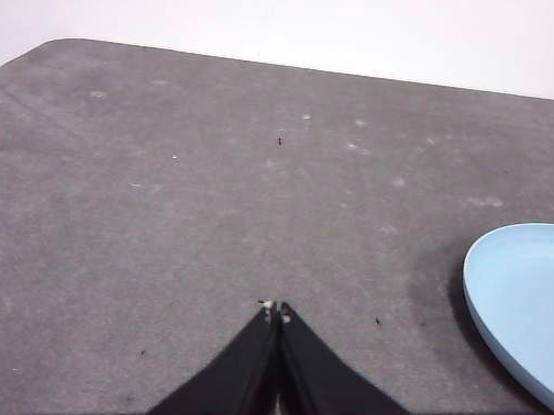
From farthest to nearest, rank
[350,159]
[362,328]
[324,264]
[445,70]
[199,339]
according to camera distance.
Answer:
[445,70], [350,159], [324,264], [362,328], [199,339]

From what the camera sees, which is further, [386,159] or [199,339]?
[386,159]

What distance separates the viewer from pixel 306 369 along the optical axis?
9.3 cm

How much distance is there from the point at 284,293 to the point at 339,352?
55mm

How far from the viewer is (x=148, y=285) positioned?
0.310 m

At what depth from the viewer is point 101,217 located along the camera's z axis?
36.7 cm

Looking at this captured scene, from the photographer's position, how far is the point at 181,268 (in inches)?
12.92

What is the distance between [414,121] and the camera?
62.0 cm

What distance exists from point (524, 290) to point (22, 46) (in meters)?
0.751

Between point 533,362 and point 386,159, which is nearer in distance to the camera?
point 533,362

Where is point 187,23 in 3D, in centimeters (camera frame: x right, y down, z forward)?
(-13.0, -26.8, 73.5)

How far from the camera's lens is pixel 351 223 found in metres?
0.401

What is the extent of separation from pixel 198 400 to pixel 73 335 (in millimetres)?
215

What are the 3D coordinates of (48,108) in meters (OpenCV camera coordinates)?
(-0.237, -0.103, 0.523)

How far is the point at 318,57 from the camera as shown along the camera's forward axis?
2.471 feet

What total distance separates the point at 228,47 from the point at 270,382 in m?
0.700

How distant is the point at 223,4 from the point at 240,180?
38.7 cm

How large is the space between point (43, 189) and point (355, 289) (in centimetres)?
25.1

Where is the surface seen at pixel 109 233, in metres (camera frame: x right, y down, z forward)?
(-0.118, 0.018, 0.352)

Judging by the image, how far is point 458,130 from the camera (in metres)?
0.612

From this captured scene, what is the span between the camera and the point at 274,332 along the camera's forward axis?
0.366ft

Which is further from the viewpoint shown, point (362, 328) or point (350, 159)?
point (350, 159)

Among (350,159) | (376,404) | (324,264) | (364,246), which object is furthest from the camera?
(350,159)
